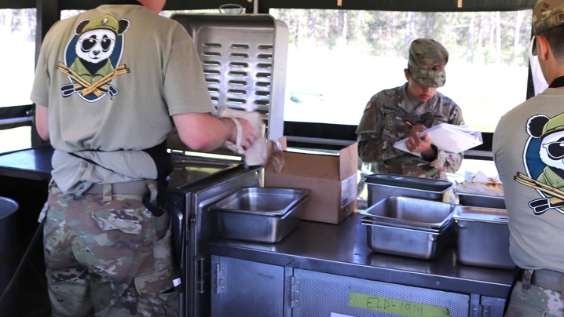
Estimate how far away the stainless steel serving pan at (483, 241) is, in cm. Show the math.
Edge pixels: (484, 207), (484, 267)
Real span ≈ 20.4 cm
Span in pixels = 267 - 207 = 60 px
Focal length ≈ 540 px
Distance from the camera = focal length · real span / span in pixels = 540 · 20.4 / 60 = 183.6 cm
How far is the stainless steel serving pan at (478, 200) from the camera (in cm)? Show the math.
Edge pixels: (458, 198), (505, 202)
Real span ≈ 18.6 cm
Span in pixels = √((505 - 458)² + (202 - 198)²) = 47 px
Distance from the camera = focal length · real span / span in pixels = 540 · 18.6 / 47 = 213.7 cm
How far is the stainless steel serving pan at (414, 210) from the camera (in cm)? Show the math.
Edge pixels: (368, 207), (452, 218)
Real span ≈ 35.4 cm
Span in pixels = √((452 - 368)² + (218 - 207)²) = 85 px
Distance from the camera = focal length · real span / span in pixels = 540 · 35.4 / 85 = 224.9 cm
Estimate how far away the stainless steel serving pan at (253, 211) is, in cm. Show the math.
Edge pixels: (210, 208), (297, 212)
Real span ≈ 34.1 cm
Span in pixels = √((297 - 210)² + (212 - 208)²) = 87 px
Distance from the camera = focal length · real span / span in pixels = 540 · 34.1 / 87 = 211.7 cm
